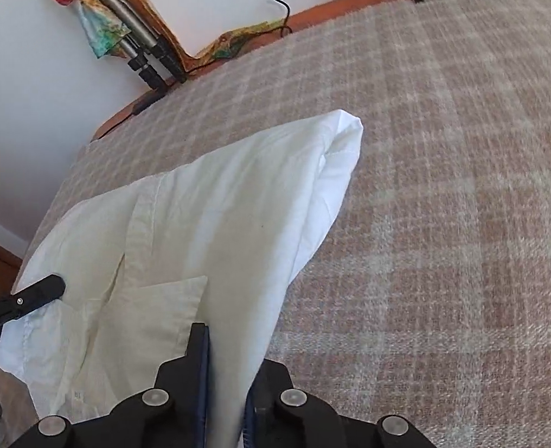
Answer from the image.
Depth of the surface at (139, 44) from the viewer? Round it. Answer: It's roughly 39 cm from the lens.
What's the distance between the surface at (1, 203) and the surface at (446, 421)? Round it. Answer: 149 cm
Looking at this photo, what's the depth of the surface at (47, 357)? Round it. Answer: 18 cm or so.
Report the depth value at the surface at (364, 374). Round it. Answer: The camera is 13 cm from the surface at (364, 374).
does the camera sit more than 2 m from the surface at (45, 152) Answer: nope
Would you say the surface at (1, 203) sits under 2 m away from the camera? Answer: yep
